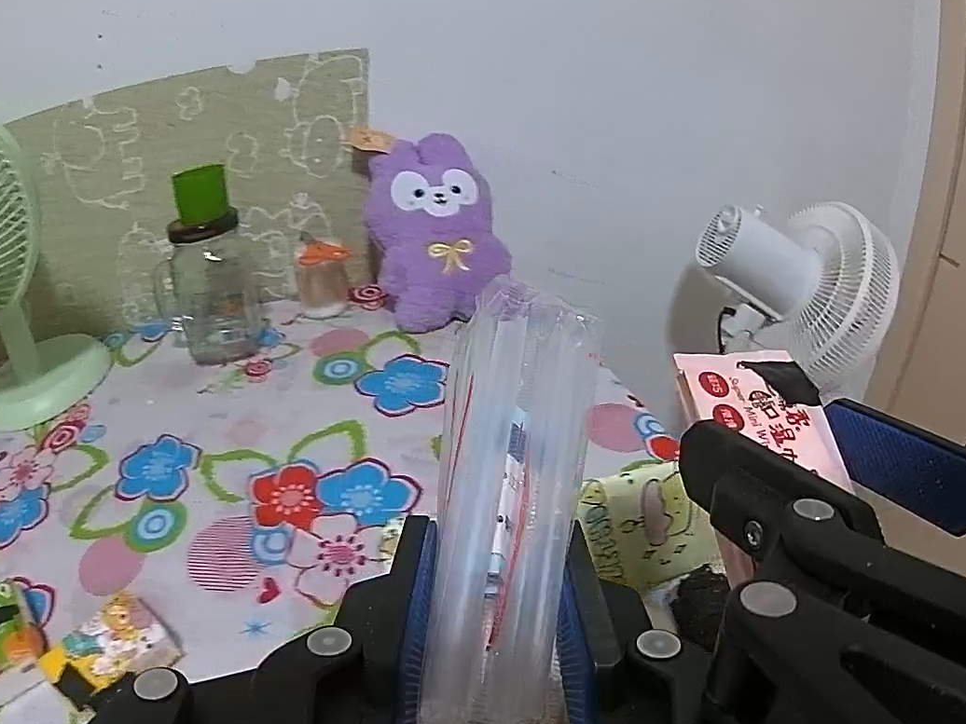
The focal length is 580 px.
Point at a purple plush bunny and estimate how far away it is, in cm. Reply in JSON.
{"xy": [435, 227], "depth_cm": 54.5}
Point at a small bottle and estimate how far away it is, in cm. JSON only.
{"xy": [321, 281], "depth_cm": 57.0}
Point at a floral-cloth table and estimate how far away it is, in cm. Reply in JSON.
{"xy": [153, 469], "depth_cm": 38.5}
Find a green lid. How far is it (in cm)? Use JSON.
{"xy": [200, 196], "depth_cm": 44.3}
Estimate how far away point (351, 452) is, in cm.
40.6
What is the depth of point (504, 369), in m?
0.121
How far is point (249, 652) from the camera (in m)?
0.263
